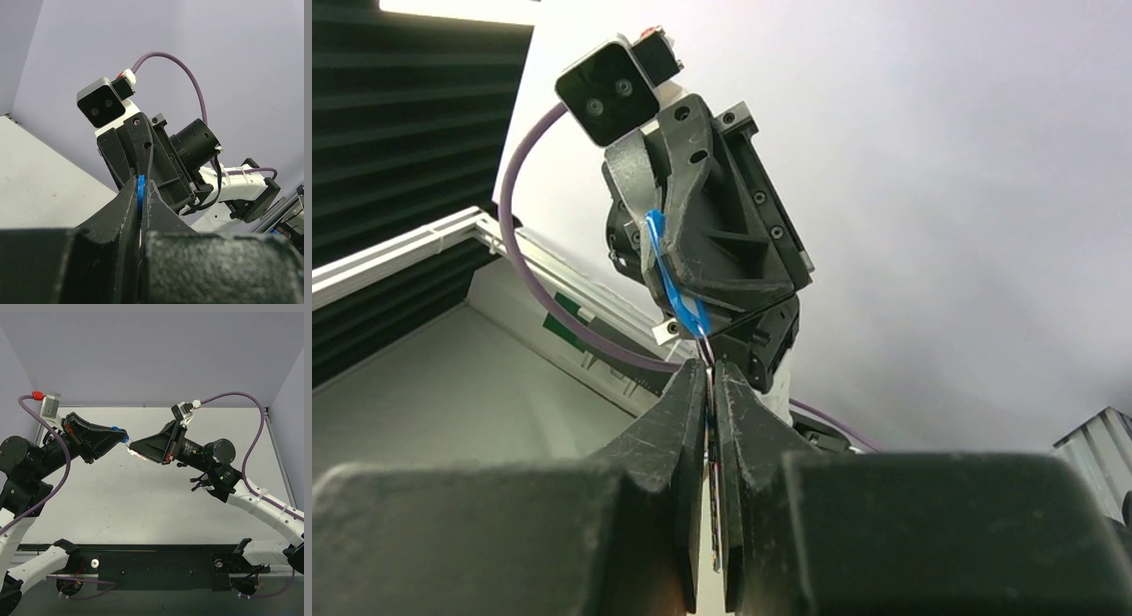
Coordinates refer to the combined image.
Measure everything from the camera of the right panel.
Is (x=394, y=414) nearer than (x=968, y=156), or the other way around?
(x=968, y=156)

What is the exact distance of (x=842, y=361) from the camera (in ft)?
2.44

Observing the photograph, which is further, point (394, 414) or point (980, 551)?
point (394, 414)

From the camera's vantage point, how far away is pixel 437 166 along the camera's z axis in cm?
246.8

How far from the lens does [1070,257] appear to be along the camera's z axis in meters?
0.58

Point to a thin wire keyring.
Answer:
(704, 348)

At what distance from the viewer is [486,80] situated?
2.40m

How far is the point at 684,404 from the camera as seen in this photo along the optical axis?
0.343 feet

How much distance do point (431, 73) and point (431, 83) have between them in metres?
0.05

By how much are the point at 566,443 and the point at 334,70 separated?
216.1cm

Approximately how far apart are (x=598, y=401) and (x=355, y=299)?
4.926 feet

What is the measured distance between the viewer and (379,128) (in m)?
2.03

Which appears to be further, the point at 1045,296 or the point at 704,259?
the point at 1045,296

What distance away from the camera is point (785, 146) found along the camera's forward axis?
0.62 meters

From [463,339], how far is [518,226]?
2.85m

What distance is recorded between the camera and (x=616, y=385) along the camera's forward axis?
10.886 feet

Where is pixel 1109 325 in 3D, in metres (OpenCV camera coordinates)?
(0.475, 0.023, 0.607)

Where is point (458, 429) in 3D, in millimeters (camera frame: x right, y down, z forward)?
(-1499, 703, 2864)
